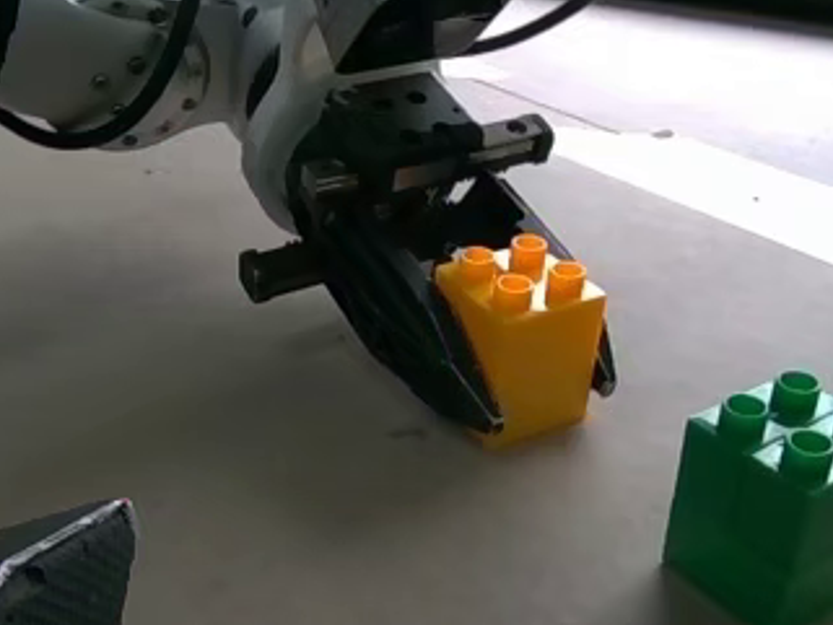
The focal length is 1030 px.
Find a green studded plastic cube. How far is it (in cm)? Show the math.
Pixel: (774, 455)
Edge pixels: (725, 609), (821, 393)
Apparent span = √((821 − 725)² + (609 − 393)²) = 236 px
True span ≈ 4.8 cm
Distance = focal length × true span / apparent span = 1030 × 4.8 / 236 = 20.9 cm
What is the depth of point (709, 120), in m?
0.494
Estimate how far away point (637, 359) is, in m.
0.301
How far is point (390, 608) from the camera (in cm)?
21.5
